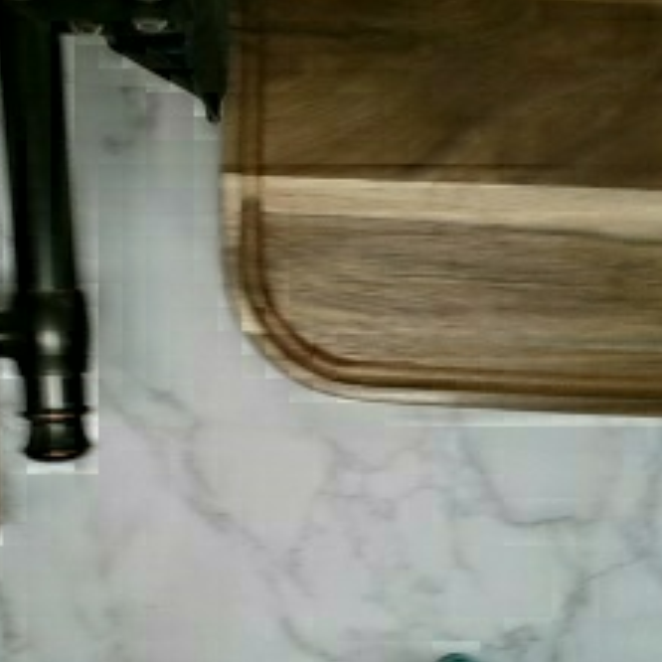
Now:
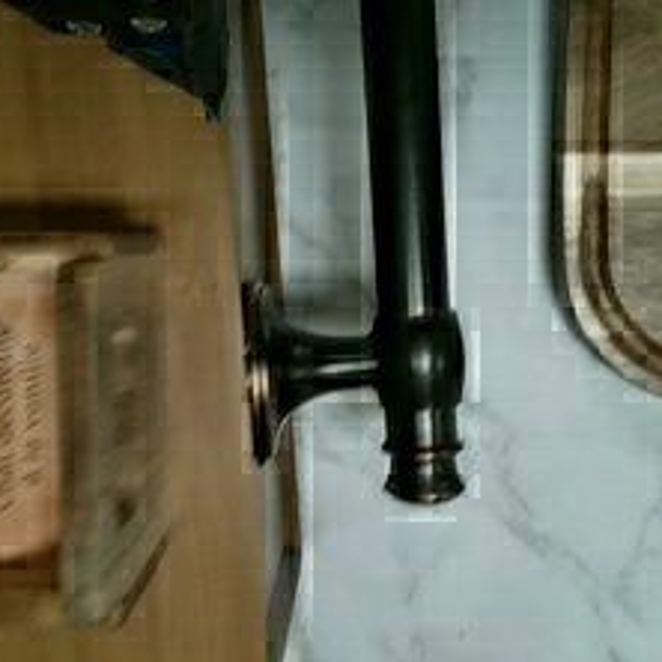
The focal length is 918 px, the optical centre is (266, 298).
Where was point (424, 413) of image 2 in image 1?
[50, 377]
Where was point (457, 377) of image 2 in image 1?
[82, 346]
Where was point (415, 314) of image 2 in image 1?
[43, 290]
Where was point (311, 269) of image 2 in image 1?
hidden
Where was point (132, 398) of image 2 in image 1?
out of view
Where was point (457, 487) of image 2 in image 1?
[84, 446]
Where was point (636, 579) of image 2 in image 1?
[303, 558]
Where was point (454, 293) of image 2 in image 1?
[146, 297]
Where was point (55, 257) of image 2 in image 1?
out of view
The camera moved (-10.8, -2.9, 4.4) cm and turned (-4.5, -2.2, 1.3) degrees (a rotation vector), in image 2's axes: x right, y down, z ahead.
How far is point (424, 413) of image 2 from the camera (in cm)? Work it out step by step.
In image 1: (50, 377)
Lens distortion: small
Corrected for the turn = (50, 377) rotated by (4.5, 2.2, -1.3) degrees = (89, 309)
Parallax in x = 89 - 424 = -335 px
Pixels from centre = 89 - 266 = -177 px
Depth = (focal length · move right - pixels from centre · move ahead) / parallax = (918 · (-10.8) - (-177) · 4.4) / (-335) = (-9914.4 - (-778.8)) / (-335) = -9135.6 / (-335) = 27.3 cm
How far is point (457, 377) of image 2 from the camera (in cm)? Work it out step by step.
In image 1: (82, 346)
Lens distortion: small
Corrected for the turn = (82, 346) rotated by (4.5, 2.2, -1.3) degrees = (119, 277)
Parallax in x = 119 - 457 = -338 px
Pixels from centre = 119 - 266 = -147 px
Depth = (focal length · move right - pixels from centre · move ahead) / parallax = (918 · (-10.8) - (-147) · 4.4) / (-338) = (-9914.4 - (-646.8)) / (-338) = -9267.6 / (-338) = 27.4 cm
